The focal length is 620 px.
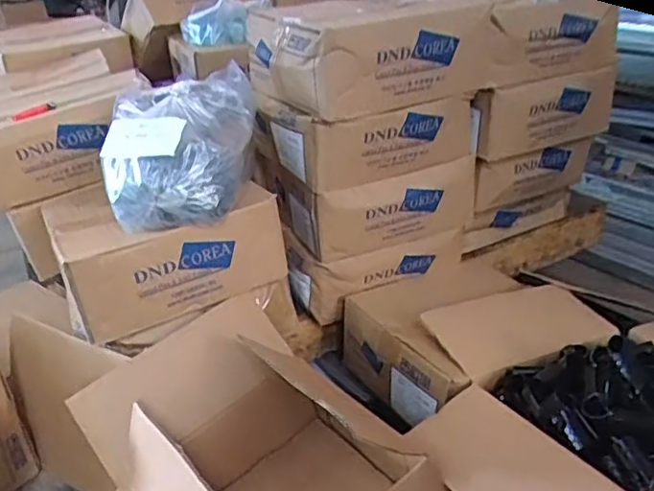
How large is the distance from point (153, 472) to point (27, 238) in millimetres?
547

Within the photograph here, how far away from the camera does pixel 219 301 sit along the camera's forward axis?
0.963 metres

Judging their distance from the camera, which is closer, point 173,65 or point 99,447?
point 99,447

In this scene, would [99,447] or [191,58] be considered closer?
[99,447]

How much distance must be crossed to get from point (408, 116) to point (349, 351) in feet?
1.411

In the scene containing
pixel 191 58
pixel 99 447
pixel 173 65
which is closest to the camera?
pixel 99 447

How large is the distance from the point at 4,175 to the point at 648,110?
214.6 centimetres

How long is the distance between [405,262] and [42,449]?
2.295ft

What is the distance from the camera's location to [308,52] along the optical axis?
3.295 feet

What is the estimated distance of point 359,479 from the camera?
0.890 meters

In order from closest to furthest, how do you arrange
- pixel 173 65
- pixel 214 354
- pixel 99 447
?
1. pixel 99 447
2. pixel 214 354
3. pixel 173 65

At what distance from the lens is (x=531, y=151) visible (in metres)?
1.123

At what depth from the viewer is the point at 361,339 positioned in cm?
105.7

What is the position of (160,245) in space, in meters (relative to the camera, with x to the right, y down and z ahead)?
(-0.242, 0.001, 0.903)

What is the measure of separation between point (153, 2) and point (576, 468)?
6.498ft

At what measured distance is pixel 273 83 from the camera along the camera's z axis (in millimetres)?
1100

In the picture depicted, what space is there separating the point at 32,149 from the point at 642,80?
2.003 meters

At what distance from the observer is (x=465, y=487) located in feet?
2.321

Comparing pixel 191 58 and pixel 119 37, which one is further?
pixel 119 37

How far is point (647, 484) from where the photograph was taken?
65.4 cm

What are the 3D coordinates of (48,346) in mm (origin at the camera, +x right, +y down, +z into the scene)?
(-448, 163, 999)

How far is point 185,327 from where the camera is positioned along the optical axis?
0.951 meters

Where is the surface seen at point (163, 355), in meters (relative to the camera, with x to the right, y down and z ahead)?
(-0.247, 0.166, 0.940)
